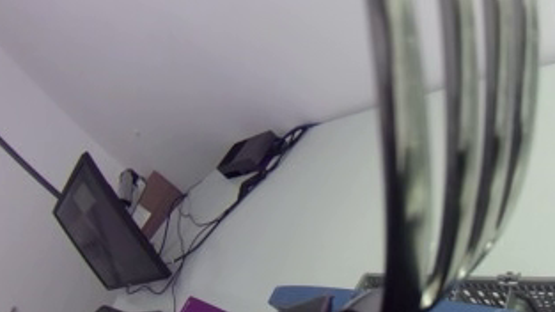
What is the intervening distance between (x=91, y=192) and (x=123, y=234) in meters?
0.145

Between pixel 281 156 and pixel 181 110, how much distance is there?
609 mm

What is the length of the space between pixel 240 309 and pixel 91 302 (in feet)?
7.425

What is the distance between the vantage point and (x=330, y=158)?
2.980ft

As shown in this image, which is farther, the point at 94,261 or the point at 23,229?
the point at 23,229

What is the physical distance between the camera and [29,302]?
2.261m

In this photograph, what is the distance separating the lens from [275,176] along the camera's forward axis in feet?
3.514

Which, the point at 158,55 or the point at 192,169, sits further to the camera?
the point at 192,169

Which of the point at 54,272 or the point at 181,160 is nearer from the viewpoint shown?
the point at 181,160

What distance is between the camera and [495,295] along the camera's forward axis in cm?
28.1

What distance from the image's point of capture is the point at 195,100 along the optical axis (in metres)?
1.424

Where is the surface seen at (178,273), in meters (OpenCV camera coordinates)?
(-0.297, 0.333, 1.116)

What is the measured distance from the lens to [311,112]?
1119mm

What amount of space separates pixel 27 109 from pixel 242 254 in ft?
7.808

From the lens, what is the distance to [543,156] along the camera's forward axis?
1.490 ft

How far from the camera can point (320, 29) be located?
2.827 feet

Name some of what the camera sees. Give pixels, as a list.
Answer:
- metal fork (444, 98)
- basket (527, 304)

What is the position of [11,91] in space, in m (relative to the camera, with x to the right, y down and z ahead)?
(-1.917, -0.505, 2.402)
